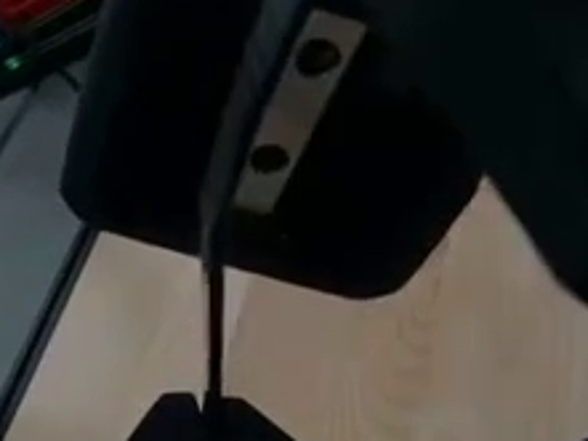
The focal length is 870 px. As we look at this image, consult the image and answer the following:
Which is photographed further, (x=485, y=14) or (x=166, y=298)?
(x=166, y=298)

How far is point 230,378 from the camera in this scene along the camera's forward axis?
33.2 cm

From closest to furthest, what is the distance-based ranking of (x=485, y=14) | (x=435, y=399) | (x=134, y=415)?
(x=485, y=14) < (x=435, y=399) < (x=134, y=415)

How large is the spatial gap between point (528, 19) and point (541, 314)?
237mm

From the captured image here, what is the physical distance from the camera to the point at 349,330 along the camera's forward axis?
31.8 cm

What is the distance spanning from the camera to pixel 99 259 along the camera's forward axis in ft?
1.464

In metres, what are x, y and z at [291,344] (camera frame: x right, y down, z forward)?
(-0.002, 0.047, 0.329)

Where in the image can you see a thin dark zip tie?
[216,328]

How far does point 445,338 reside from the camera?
29.3 centimetres

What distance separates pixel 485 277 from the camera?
11.92 inches

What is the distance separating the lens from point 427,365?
289 mm

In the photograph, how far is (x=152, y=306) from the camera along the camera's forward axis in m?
0.391

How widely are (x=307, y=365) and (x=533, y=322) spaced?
78 mm

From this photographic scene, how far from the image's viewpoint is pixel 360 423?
28.6 cm

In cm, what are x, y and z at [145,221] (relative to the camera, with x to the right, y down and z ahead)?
(-2.4, 0.0, 13.7)

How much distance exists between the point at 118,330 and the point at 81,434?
0.056 meters

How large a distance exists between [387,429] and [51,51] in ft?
1.659
